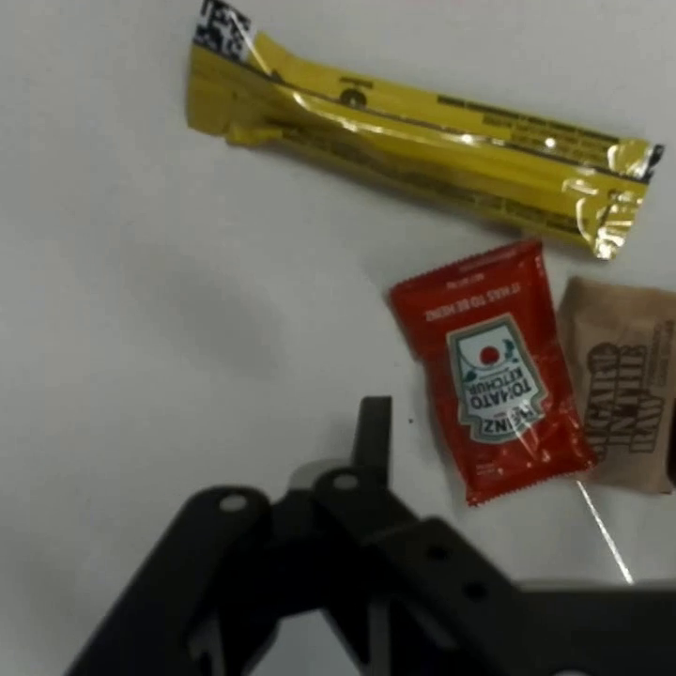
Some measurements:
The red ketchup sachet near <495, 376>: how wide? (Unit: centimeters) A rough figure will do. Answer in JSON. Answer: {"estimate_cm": 4}
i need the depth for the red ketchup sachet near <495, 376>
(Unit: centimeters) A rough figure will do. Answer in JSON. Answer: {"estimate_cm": 17}
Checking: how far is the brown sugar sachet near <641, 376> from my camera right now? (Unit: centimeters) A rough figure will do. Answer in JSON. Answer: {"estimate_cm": 19}
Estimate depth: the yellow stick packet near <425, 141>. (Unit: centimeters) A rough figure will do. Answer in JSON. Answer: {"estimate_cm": 15}
